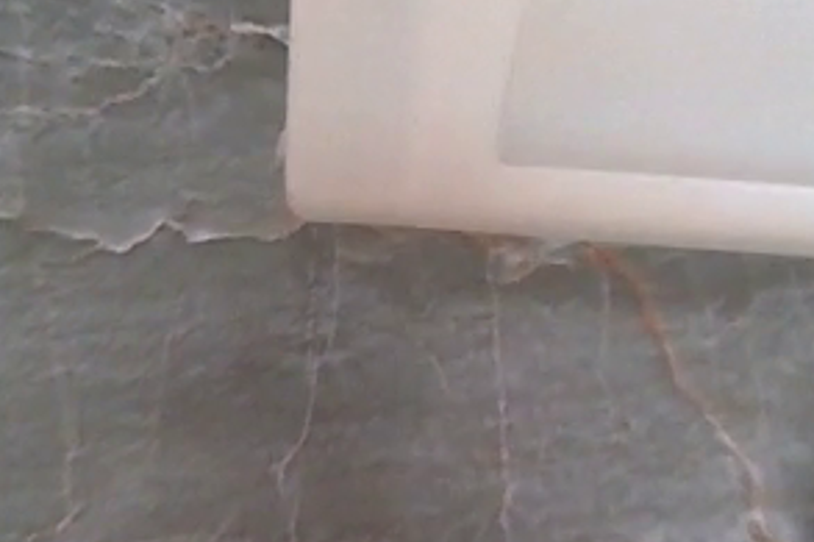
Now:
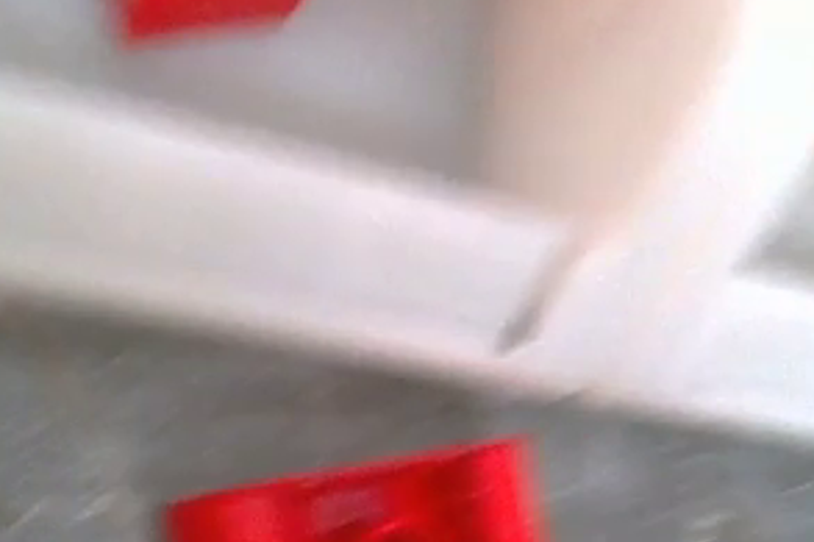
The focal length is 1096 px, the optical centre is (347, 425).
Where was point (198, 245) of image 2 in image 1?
out of view
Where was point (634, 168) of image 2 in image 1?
out of view
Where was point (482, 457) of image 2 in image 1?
out of view
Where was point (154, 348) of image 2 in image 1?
[810, 281]
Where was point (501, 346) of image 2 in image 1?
out of view
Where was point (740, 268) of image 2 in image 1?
out of view
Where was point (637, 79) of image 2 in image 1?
out of view
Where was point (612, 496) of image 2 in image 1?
out of view
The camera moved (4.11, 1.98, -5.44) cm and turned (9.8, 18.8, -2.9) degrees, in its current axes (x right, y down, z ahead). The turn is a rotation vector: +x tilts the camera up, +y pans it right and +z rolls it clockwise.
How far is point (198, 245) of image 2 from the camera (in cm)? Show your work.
Match in image 1: out of view, so can't triangulate
Estimated depth ~ 14.6 cm
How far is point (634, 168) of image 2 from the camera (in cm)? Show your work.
Match in image 1: out of view, so can't triangulate
Estimated depth ~ 15.4 cm
